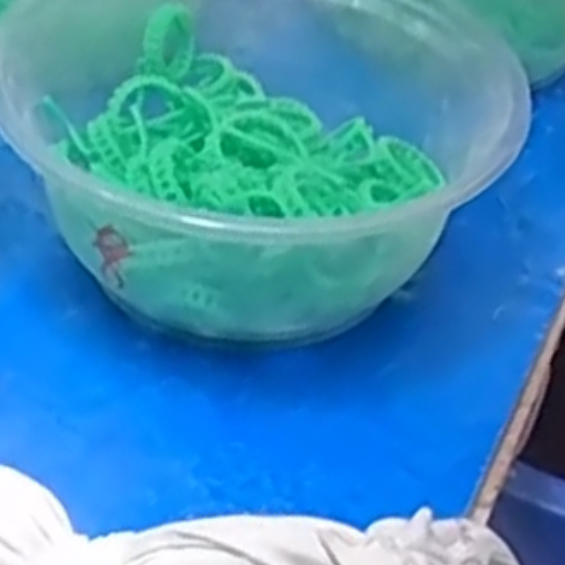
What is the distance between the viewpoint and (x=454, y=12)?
336mm

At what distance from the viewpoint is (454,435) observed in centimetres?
29.7

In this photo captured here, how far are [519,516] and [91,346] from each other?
147 mm

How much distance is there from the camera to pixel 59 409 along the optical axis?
29.4 cm

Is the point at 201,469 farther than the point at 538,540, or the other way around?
the point at 538,540

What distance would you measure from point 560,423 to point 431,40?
0.692 meters

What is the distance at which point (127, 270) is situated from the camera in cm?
28.8

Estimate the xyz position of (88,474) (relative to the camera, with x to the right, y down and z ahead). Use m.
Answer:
(-0.045, 0.044, 0.279)

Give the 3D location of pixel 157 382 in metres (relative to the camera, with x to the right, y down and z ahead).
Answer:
(-0.032, 0.025, 0.303)

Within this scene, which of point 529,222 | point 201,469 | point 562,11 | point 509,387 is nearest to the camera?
point 201,469

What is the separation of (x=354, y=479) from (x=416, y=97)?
12.0 centimetres

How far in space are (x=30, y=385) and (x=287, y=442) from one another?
2.61 inches

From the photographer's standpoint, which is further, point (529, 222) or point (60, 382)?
point (529, 222)

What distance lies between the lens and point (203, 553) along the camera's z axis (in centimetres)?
21.1

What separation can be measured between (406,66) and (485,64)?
0.106ft

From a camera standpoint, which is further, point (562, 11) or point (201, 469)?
point (562, 11)

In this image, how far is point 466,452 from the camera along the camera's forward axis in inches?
11.54

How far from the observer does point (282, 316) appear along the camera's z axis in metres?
0.299

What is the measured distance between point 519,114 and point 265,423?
98 millimetres

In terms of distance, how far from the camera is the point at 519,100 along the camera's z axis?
0.300 metres

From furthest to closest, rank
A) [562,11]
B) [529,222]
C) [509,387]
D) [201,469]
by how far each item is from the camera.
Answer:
[562,11], [529,222], [509,387], [201,469]

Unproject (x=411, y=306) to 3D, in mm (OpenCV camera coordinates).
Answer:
(35, 7, 330)

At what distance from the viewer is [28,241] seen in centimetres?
33.7
